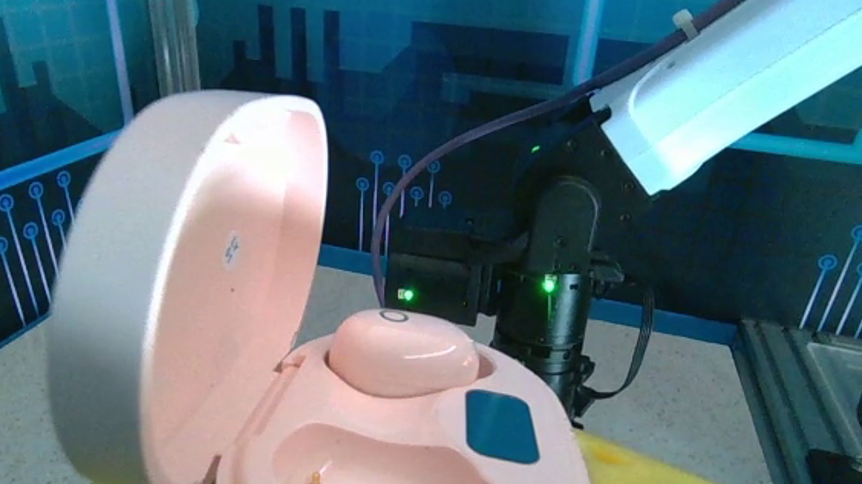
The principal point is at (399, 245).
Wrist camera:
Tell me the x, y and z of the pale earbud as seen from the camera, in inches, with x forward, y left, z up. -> 3.5, 0.1, -0.6
